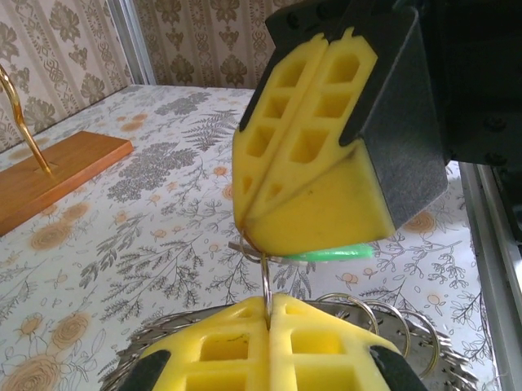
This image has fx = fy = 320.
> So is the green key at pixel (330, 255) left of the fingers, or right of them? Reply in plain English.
Right, that's it.
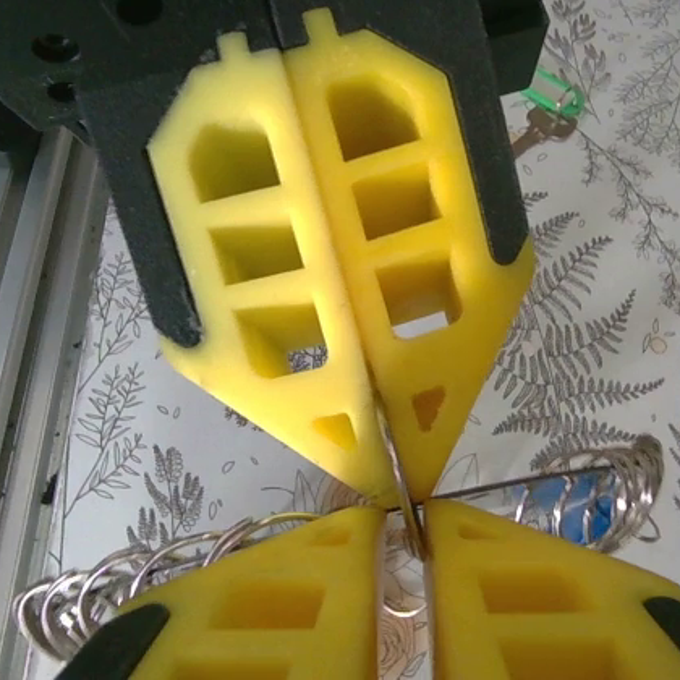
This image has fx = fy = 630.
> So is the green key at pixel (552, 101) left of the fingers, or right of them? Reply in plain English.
Right, that's it.
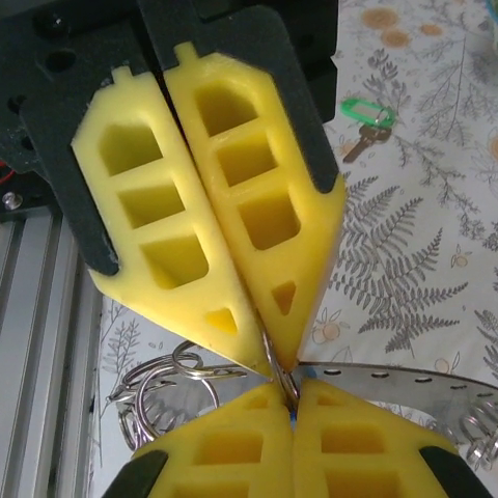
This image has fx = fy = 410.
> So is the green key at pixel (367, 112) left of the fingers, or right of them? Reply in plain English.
Right, that's it.
